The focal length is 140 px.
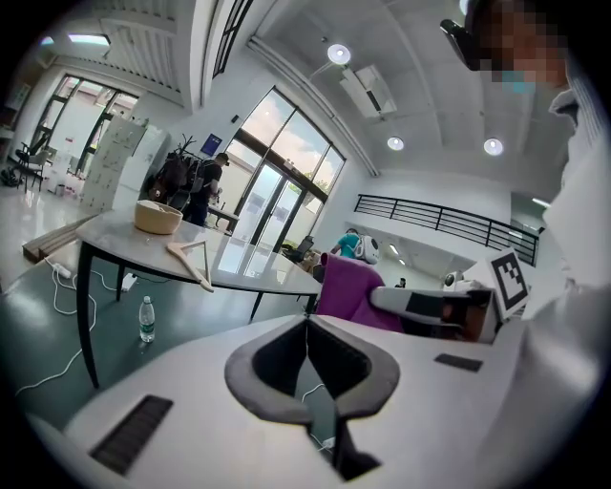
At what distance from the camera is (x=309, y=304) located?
853 millimetres

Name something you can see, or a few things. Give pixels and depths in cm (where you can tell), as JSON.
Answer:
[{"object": "cloth", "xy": [347, 292], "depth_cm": 14.9}, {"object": "basket", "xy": [159, 217]}]

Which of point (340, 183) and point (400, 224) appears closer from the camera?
point (400, 224)

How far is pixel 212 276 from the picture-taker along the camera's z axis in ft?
1.311

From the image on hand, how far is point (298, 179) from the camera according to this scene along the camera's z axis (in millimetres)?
4187

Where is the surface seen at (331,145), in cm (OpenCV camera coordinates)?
(97.4, -347.5, 443.4)

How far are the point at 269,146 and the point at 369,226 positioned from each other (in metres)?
4.112

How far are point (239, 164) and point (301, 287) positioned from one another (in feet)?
12.182

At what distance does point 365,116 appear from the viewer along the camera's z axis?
3420mm

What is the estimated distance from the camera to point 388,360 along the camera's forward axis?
0.163 ft

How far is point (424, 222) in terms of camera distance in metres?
3.665

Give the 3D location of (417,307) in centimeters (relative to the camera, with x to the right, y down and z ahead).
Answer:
(10.8, 6.0, 11.0)

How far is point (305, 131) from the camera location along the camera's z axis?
381.1 centimetres

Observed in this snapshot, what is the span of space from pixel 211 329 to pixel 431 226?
5397mm

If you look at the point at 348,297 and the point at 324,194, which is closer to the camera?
the point at 348,297

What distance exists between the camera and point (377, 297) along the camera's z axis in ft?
0.464

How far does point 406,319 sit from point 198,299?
1.785 meters

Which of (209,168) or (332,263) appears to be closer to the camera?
(332,263)
